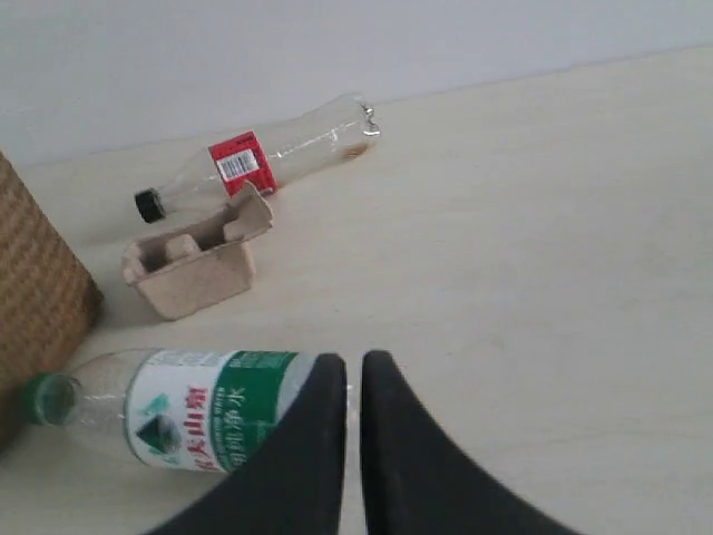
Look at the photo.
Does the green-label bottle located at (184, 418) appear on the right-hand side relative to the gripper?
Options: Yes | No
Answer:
No
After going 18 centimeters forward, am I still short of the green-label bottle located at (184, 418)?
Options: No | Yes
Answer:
No
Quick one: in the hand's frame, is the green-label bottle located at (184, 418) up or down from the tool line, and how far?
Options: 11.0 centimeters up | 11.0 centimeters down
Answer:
11.0 centimeters down
